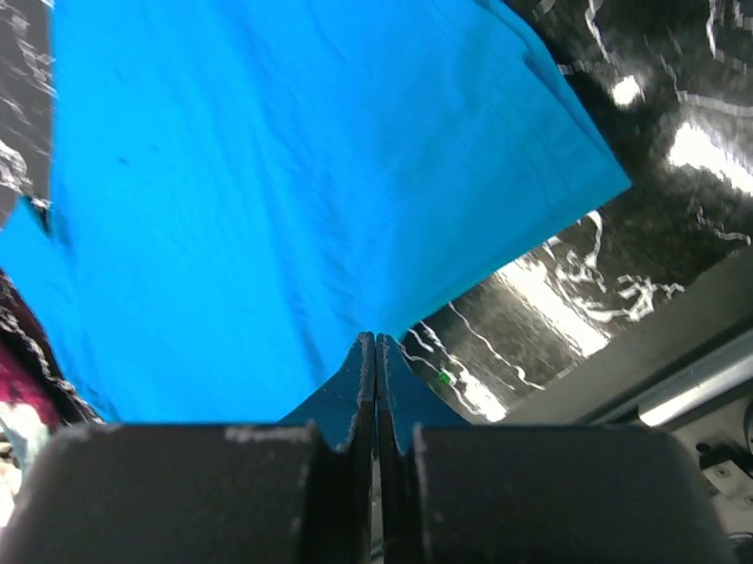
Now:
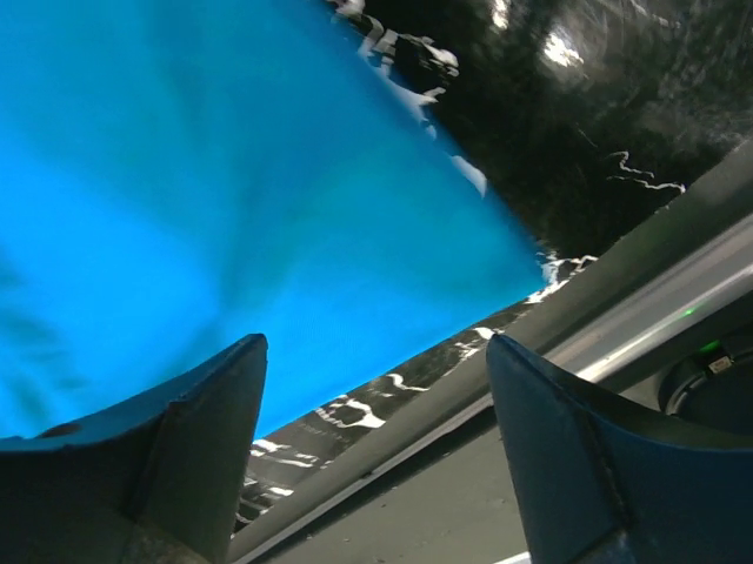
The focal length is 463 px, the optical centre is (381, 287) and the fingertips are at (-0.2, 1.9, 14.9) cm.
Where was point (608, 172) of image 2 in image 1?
[688, 221]
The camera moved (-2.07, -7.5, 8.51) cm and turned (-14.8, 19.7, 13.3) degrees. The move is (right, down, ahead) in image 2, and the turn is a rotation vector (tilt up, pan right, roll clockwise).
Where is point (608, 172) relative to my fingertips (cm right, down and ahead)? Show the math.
Match in image 1: (688, 221)
Lens distortion: small
Without the rotation = (688, 221) rotated by (14.8, -19.7, -13.3) degrees = (477, 62)
Parallax in x = 477 - 608 = -131 px
Pixels from centre = 477 - 381 = 96 px
Depth = (focal length × move right - pixels from centre × move ahead) / parallax = (463 × (-2.07) - 96 × 8.51) / (-131) = (-958.41 - 816.96) / (-131) = -1775.37 / (-131) = 13.6 cm
Right of the camera = (x - centre x) × depth / focal length = (608 - 381) × 13.6 / 463 = 6.7 cm
Down from the camera = (y - centre y) × depth / focal length = (172 - 287) × 13.6 / 463 = -3.4 cm
From the fingertips = (right, down, depth) - fingertips = (6.7, -3.4, 13.6) - (-0.2, 1.9, 14.9) = (6.9, -5.3, -1.3) cm
Between the fingers? no
